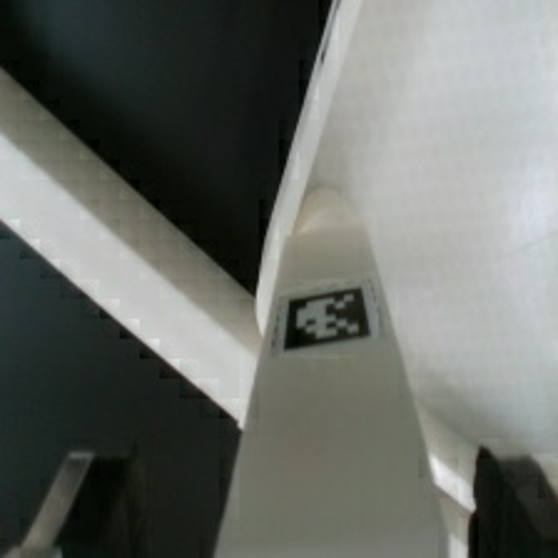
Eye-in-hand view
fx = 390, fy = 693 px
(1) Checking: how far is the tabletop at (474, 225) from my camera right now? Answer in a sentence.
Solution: The tabletop at (474, 225) lies at roughly 178 millimetres from the camera.
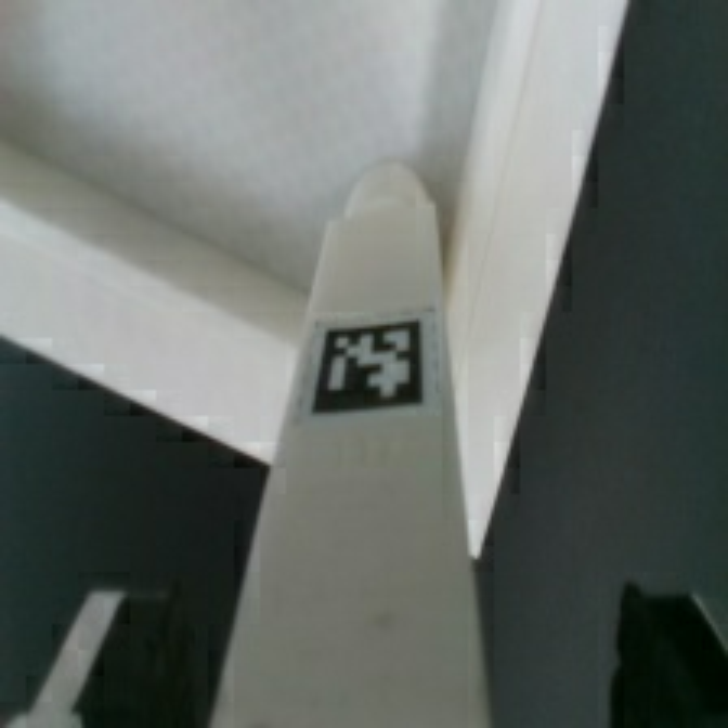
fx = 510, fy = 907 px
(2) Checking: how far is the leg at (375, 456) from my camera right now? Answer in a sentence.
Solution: The leg at (375, 456) lies at roughly 85 millimetres from the camera.
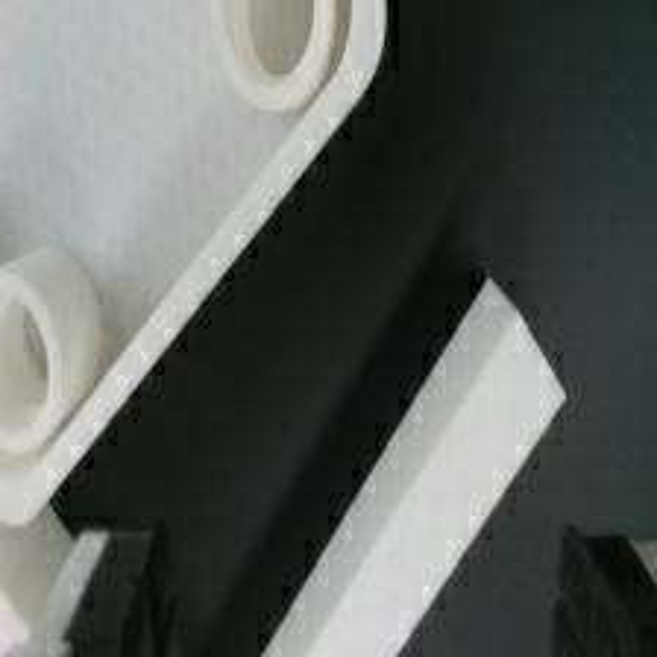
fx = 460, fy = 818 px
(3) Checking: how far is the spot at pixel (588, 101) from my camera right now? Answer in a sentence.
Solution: The spot at pixel (588, 101) lies at roughly 153 millimetres from the camera.
